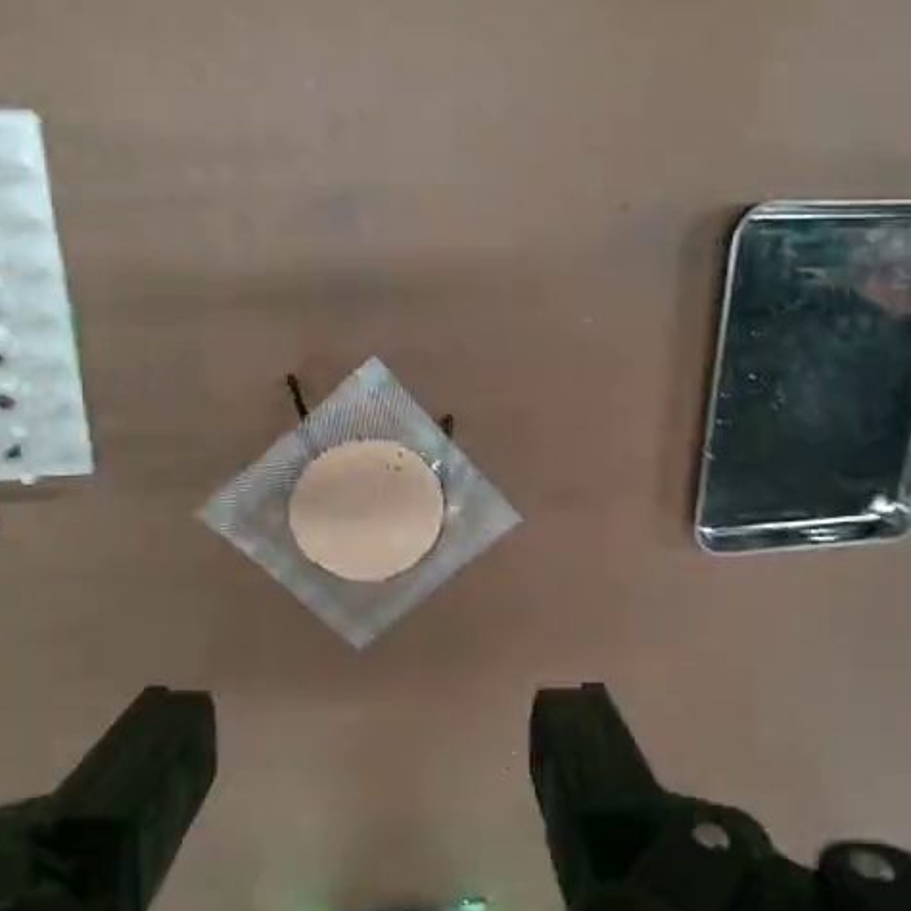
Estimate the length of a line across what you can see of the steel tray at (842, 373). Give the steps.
Actual size ≈ 26.8 cm
Edges: (821, 547), (869, 199)
Size in the image = √((869 − 821)² + (547 − 199)²) = 351 px
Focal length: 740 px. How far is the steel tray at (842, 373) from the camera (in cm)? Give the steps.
Distance from the camera = focal length × actual size ÷ size in the image = 740 × 26.8 ÷ 351 = 56.5 cm
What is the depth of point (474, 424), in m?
0.528
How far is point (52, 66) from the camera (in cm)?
41.2
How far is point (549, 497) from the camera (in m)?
0.559
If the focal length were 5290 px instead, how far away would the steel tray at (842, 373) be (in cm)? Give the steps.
Distance from the camera = focal length × actual size ÷ size in the image = 5290 × 26.8 ÷ 351 = 403.9 cm
